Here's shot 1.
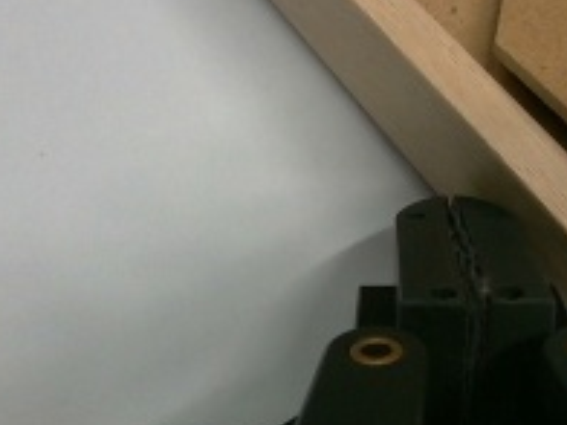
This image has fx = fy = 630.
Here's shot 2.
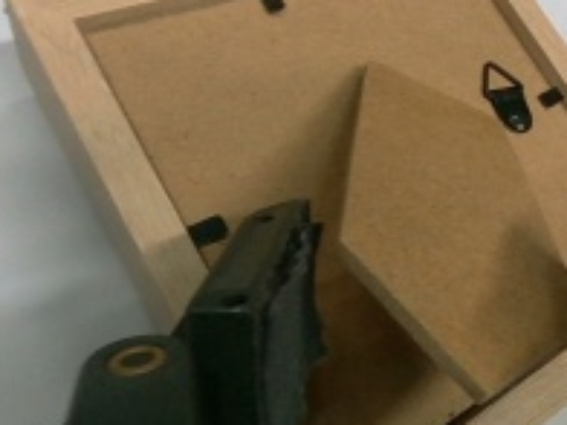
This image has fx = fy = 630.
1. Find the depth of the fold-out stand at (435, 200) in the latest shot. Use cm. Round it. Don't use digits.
Eleven centimetres
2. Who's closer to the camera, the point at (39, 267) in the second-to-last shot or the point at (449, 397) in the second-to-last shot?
The point at (449, 397) in the second-to-last shot
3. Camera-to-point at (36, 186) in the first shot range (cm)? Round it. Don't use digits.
Thirteen centimetres
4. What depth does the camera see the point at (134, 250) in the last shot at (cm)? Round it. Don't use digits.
Twelve centimetres
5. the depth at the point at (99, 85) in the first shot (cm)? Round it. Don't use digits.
Fourteen centimetres
